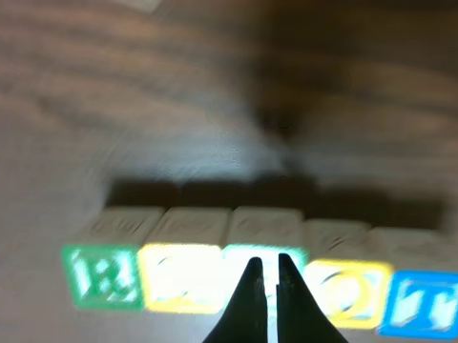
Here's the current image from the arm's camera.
If I push the block @ column 99, row 252 from its left side, will it move toward the centre or away from the centre of the photo?
(a) toward the centre (b) away from the centre
a
Tallying items from right to left across the image, does the cube @ column 180, row 253 get tallied before the block @ column 99, row 252?
(a) no (b) yes
b
